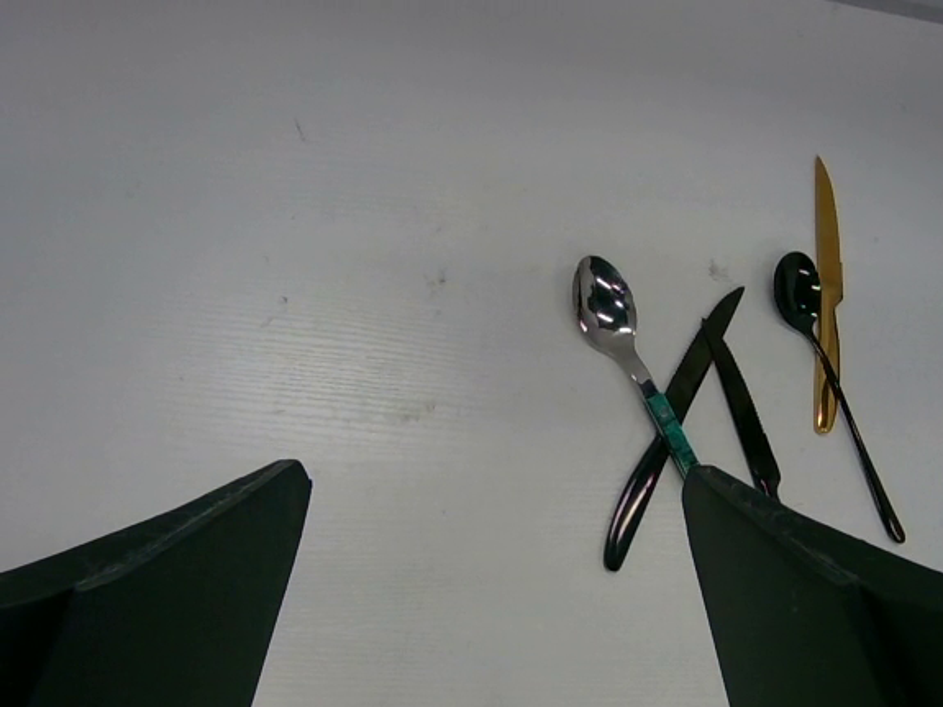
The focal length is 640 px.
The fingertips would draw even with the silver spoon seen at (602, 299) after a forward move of two hundred twenty-one millimetres.
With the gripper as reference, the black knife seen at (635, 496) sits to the right.
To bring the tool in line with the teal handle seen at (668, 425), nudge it right.
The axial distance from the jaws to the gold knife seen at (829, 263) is two hundred ninety-three millimetres.
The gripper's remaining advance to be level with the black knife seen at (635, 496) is one hundred twenty-three millimetres.
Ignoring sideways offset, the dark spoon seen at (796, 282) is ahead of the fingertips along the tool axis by two hundred fifty-seven millimetres.
